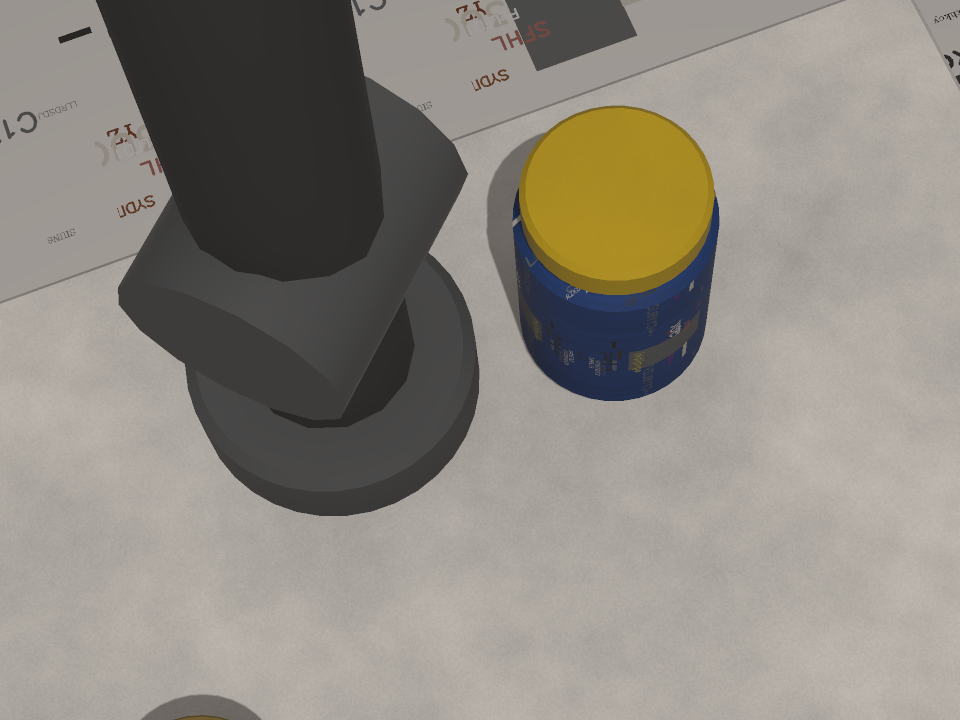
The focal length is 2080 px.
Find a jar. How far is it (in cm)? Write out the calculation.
Pixel: (615, 251)
Edge pixels: (515, 253), (715, 253)
Size in the image = 715 - 515 = 200 px
Real size ≈ 6.3 cm
Depth = focal length * real size / size in the image = 2080 * 6.3 / 200 = 65.5 cm
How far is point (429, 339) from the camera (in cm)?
70.0
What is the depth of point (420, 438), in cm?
68.7
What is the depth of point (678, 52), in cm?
156.6
